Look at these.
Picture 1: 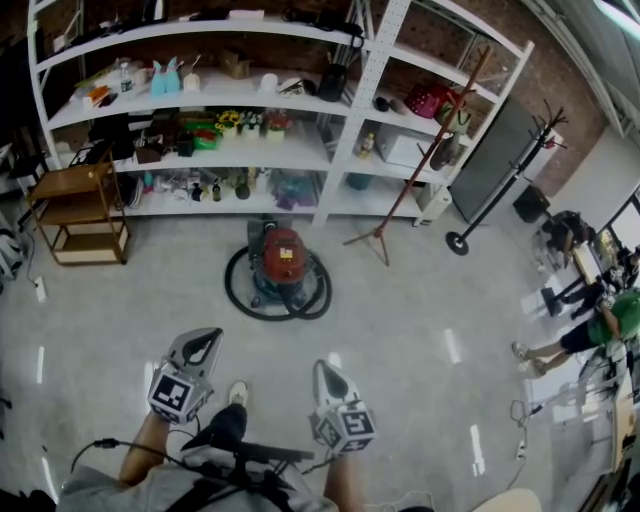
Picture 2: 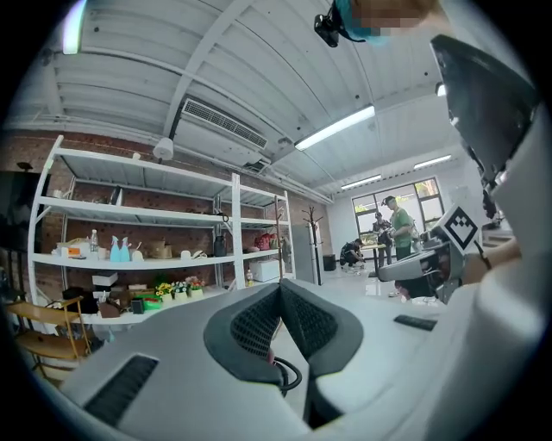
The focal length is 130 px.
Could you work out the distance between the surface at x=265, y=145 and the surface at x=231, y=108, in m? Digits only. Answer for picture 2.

0.7

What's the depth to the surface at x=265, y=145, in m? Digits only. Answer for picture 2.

1.9

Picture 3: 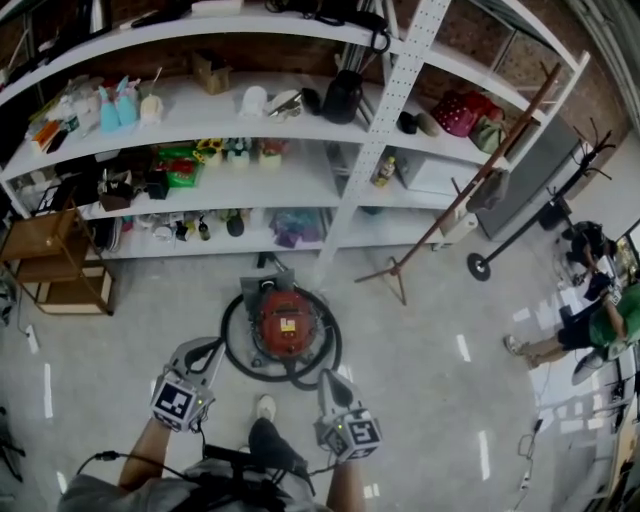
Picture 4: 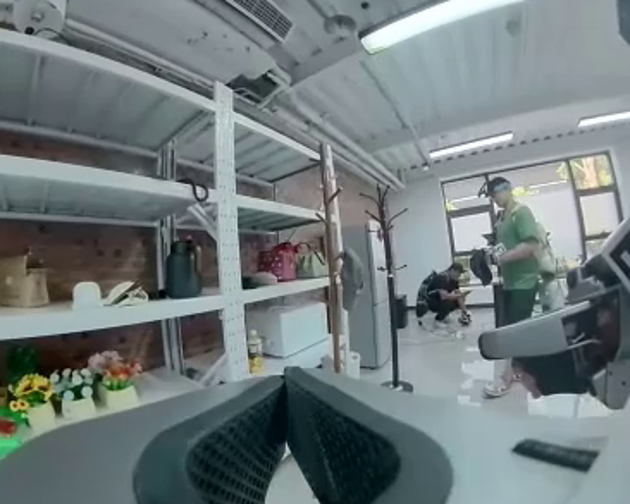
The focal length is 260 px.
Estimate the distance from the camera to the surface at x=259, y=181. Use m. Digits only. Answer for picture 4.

2.1

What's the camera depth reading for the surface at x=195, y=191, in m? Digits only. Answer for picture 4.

0.9

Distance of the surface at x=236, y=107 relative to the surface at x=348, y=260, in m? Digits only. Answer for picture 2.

4.8

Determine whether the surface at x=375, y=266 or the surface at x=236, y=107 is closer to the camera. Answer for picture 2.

surface at x=236, y=107

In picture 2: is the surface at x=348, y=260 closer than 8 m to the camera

yes

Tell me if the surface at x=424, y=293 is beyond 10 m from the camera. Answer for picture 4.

no

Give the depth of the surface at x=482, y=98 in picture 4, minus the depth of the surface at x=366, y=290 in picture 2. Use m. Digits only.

0.7

